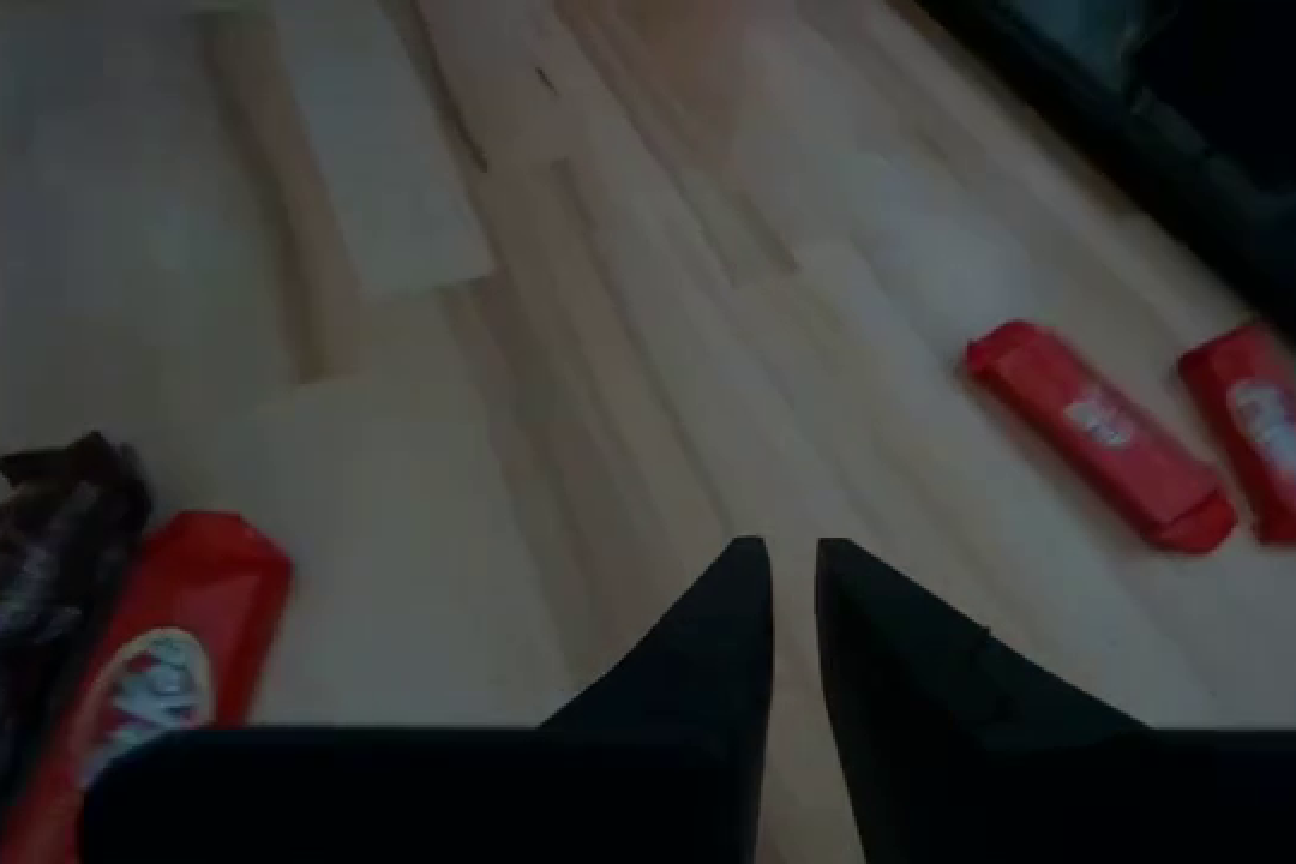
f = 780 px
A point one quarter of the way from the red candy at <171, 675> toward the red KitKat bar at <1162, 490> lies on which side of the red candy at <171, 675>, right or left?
Right.
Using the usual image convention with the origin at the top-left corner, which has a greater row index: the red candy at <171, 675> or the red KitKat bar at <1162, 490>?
The red candy.
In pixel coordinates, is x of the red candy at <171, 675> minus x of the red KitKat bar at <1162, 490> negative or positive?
Negative.
